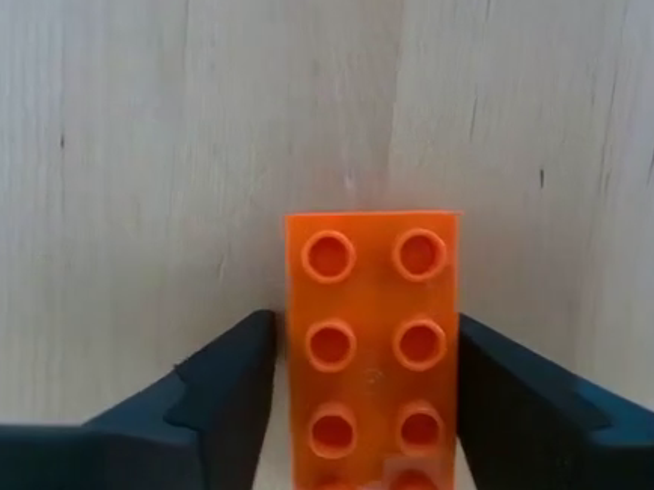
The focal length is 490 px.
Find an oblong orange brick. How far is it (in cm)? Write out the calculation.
Position in the image: (371, 358)
Edges: (290, 363), (455, 363)
Size in pixels = 455 − 290 = 165 px
Real size ≈ 2.9 cm
Depth = focal length × real size / size in pixels = 490 × 2.9 / 165 = 8.6 cm
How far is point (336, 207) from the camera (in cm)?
10.5
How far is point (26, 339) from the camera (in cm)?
10.8
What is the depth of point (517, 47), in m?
0.101
